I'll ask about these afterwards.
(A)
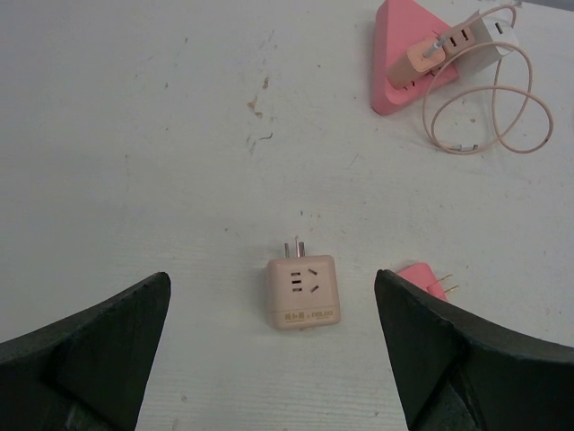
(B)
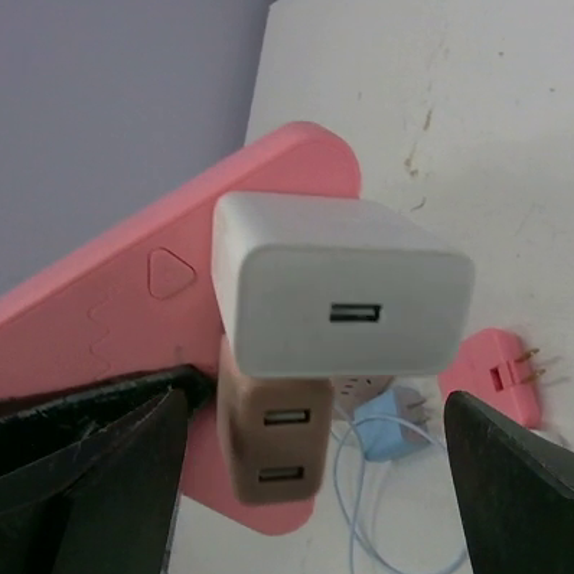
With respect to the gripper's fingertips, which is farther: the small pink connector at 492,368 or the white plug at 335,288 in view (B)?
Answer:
small pink connector
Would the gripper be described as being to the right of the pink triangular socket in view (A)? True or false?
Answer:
False
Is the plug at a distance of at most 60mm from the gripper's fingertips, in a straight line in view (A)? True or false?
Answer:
False
